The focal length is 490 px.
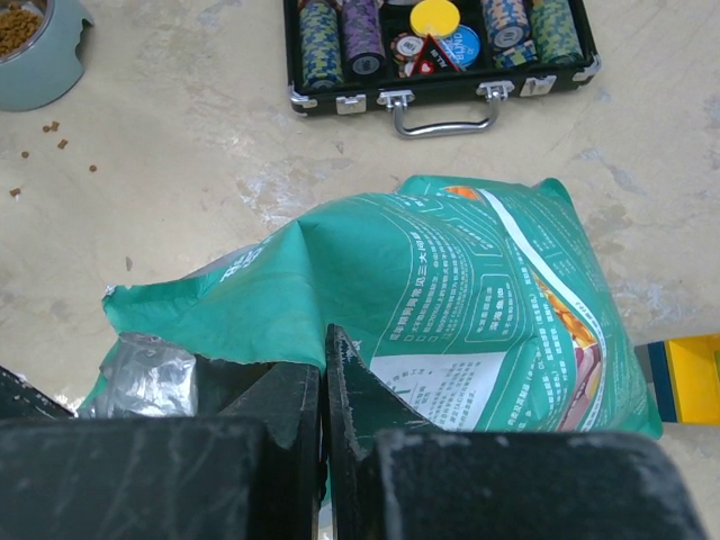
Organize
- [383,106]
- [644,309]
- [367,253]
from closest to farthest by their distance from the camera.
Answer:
[367,253] → [644,309] → [383,106]

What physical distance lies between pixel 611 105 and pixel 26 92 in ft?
1.989

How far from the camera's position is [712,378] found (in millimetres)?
388

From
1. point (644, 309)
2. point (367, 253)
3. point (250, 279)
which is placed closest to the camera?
point (250, 279)

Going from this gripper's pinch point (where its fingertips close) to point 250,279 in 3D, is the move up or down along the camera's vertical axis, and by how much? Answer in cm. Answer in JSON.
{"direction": "up", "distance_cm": 2.6}

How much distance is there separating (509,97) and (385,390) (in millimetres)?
483

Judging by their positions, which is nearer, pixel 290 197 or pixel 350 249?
pixel 350 249

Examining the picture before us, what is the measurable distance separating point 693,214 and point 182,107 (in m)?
0.517

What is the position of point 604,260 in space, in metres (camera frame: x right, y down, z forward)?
(0.224, -0.009, 0.463)

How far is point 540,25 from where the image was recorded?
489mm

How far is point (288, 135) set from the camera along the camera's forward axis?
500mm

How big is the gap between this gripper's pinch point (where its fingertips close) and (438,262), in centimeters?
5.2

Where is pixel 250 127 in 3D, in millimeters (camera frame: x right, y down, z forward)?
(-115, -148, 503)

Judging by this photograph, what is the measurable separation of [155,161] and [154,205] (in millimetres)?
49

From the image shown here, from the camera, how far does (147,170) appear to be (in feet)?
1.605

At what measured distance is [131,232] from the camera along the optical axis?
0.471 meters

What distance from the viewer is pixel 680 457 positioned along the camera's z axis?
1.367 feet

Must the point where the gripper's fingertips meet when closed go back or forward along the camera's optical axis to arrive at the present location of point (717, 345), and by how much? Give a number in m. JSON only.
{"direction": "forward", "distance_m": 0.224}

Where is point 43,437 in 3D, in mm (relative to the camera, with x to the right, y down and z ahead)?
(-22, 11, 31)

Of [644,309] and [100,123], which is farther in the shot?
[100,123]

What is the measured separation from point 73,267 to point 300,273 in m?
0.427

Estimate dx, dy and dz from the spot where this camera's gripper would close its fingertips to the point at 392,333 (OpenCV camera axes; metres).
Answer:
(0.022, -0.007, 0.020)

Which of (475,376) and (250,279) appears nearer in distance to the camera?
(250,279)

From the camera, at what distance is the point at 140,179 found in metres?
0.486

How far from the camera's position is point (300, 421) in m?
0.078

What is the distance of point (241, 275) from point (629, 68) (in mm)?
537

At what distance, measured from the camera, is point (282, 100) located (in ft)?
1.679
